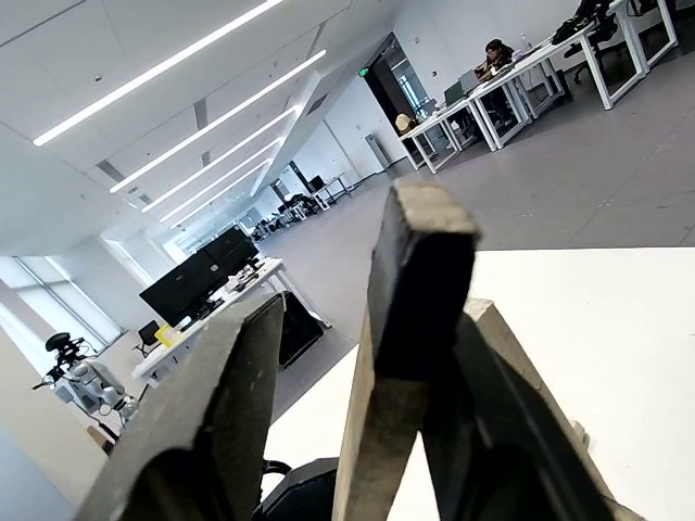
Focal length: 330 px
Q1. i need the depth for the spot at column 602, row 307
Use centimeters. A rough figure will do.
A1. approx. 41 cm

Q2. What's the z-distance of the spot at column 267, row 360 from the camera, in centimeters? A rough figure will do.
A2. approx. 9 cm

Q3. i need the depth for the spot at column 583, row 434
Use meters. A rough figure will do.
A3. approx. 0.31 m

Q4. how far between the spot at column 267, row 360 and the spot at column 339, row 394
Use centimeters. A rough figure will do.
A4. approx. 56 cm

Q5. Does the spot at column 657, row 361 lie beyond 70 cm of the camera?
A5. no

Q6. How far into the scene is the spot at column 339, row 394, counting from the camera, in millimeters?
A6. approx. 616 mm

